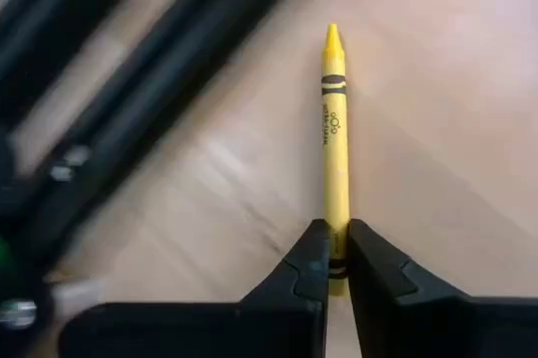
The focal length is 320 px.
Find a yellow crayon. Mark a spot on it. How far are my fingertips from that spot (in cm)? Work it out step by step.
Where the fingertips would meet: pixel (336, 237), depth ≈ 11.0 cm
Yellow crayon: pixel (334, 130), depth ≈ 10.3 cm
Forward = object depth - fingertip depth = 10.3 - 11.0 = -0.7 cm
Right of the fingertips ≈ -0.1 cm
Down from the fingertips ≈ -3.5 cm
Distance = √(forward² + right² + down²) = √((-0.7)² + (-0.1)² + (-3.5)²) = 3.6 cm
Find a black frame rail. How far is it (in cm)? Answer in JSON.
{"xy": [136, 99], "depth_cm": 11.1}
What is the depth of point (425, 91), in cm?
10.8
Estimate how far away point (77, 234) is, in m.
0.12
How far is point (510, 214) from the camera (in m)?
0.10
